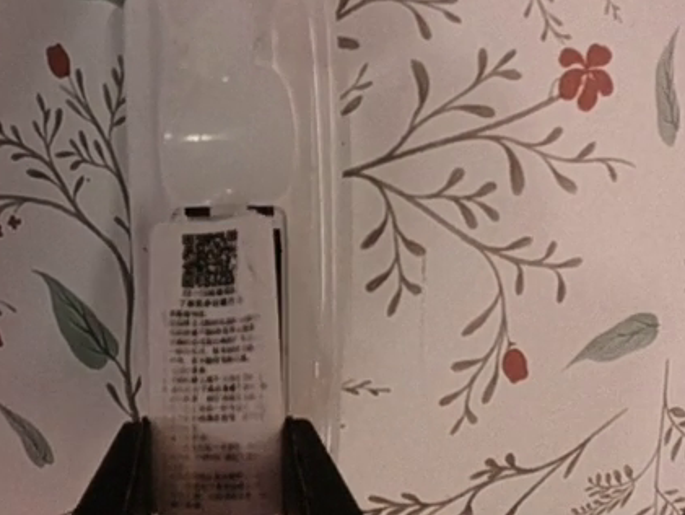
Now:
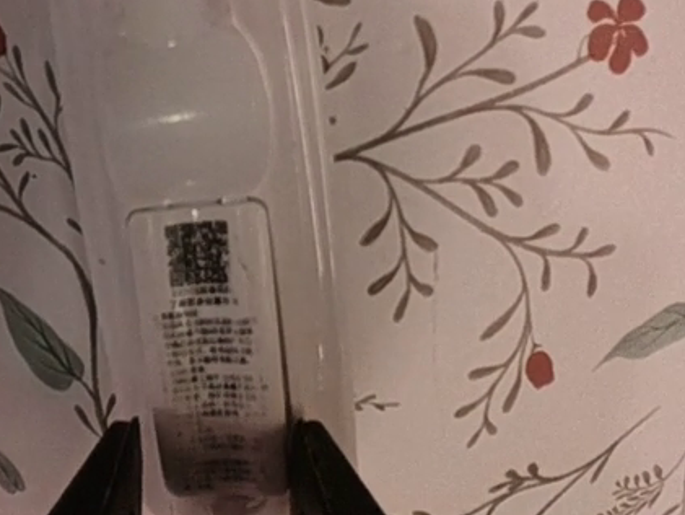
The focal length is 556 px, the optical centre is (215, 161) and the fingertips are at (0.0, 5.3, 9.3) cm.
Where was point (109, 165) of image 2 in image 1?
[161, 169]
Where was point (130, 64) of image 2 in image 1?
[187, 91]
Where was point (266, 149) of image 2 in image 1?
[289, 165]
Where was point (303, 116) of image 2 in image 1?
[321, 140]
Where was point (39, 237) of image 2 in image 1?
[89, 232]
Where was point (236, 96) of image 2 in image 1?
[266, 119]
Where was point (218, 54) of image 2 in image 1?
[258, 87]
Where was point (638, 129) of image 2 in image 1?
[603, 158]
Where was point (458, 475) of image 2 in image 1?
[442, 460]
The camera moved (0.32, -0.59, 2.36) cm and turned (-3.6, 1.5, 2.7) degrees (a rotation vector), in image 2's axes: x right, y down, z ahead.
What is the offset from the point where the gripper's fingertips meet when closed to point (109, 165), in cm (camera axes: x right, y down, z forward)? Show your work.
In image 1: (161, 169)
Lens distortion: small
Without the rotation = (161, 169) rotated by (3.6, -1.5, -2.7) degrees = (146, 137)
Shift in x = 146 - 109 = 37 px
Pixels from centre = 146 - 215 = -69 px
Depth = (focal length * move right - pixels from centre * move ahead) / shift = (556 * 0.32 - (-69) * 2.36) / 37 = (177.92 - (-162.84)) / 37 = 340.76 / 37 = 9.2 cm
Right of the camera = (x - centre x) * depth / focal length = (109 - 215) * 9.2 / 556 = -1.8 cm
Down from the camera = (y - centre y) * depth / focal length = (165 - 161) * 9.2 / 556 = 0.1 cm
From the fingertips = (right, down, depth) - fingertips = (-1.8, 0.1, 9.2) - (0.0, 5.3, 9.3) = (-1.8, -5.2, -0.1) cm
Between the fingers? no
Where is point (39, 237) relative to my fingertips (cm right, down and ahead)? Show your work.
In image 1: (89, 232)
Lens distortion: too large to triangulate
Depth ≈ 12.1 cm
Right of the camera ≈ -4.0 cm
Down from the camera ≈ 1.7 cm
From the fingertips = (right, down, depth) - fingertips = (-4.0, 1.7, 12.1) - (0.0, 5.3, 9.3) = (-4.0, -3.6, 2.8) cm
Between the fingers? no
